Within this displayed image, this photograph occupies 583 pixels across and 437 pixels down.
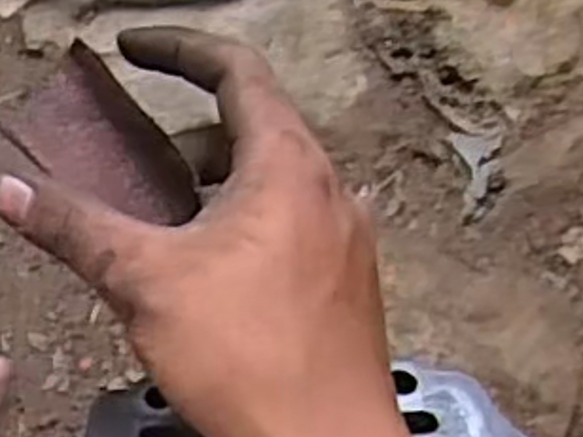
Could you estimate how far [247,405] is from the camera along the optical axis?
0.310m

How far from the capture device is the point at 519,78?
62.2cm

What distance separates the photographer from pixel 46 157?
36.4 centimetres

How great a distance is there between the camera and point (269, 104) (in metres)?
0.358

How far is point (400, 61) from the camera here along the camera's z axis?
2.025 ft

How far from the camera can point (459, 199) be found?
591 mm

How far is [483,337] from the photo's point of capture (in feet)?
1.835

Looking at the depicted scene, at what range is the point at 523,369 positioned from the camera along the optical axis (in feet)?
1.831
